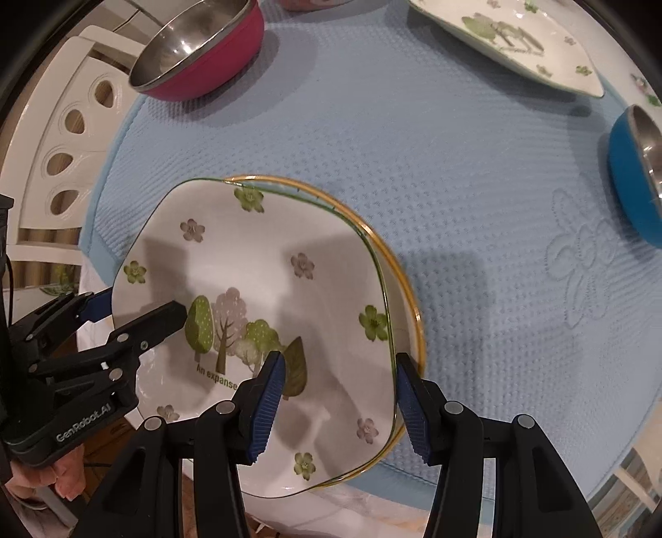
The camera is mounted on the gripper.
point (179, 113) observed depth: 13.8 cm
distance camera to point (262, 430): 6.9 cm
lens-to-point (430, 301) distance: 11.9 cm
